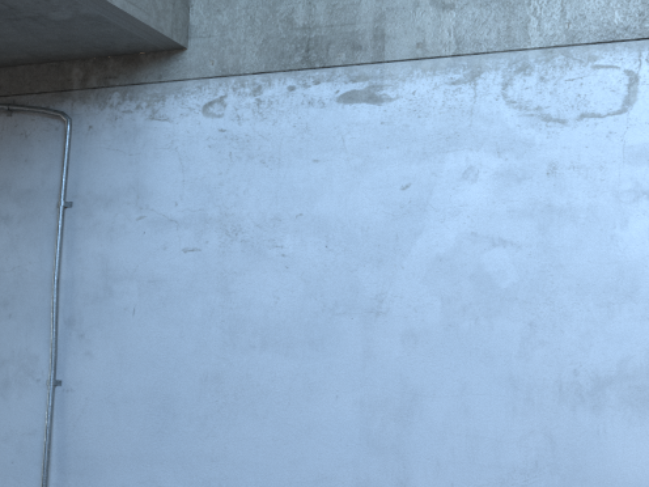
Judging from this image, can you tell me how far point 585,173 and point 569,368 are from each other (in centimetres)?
64

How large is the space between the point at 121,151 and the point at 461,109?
1.37 m

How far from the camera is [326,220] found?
4144 mm

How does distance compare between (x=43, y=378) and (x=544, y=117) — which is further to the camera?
(x=43, y=378)

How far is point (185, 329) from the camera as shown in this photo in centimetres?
430

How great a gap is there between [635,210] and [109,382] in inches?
80.2

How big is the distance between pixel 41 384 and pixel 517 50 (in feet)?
7.23

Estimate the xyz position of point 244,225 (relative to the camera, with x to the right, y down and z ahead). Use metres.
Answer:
(-0.30, -0.06, 4.27)

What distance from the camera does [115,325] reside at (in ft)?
14.5

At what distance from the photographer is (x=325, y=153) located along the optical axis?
418 centimetres

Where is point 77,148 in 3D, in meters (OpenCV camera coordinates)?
(-0.98, -0.38, 4.61)

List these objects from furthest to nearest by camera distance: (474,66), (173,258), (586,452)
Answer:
(173,258)
(474,66)
(586,452)

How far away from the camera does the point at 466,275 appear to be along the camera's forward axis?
3912 mm

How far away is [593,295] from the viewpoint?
3.74 m

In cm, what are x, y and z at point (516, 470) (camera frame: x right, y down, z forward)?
(62, 74, 375)

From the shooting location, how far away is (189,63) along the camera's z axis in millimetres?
4460

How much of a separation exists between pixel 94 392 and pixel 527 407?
1669mm

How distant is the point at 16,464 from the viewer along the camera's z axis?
451 cm

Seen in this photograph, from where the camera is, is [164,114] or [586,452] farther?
[164,114]

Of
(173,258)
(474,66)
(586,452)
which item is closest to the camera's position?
(586,452)

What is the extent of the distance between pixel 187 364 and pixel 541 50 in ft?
5.54

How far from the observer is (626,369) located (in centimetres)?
367

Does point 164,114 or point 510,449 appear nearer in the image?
point 510,449
